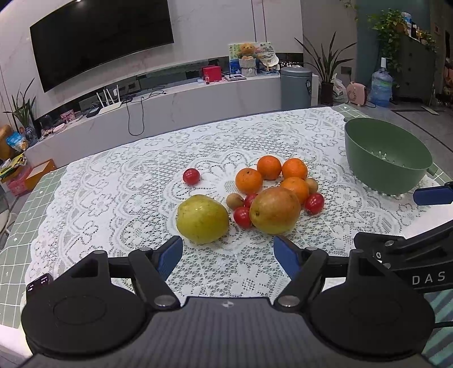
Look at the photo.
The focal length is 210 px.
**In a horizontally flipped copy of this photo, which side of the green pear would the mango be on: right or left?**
left

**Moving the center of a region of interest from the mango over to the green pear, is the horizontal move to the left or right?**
left

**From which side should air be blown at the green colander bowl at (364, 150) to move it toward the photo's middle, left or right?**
right

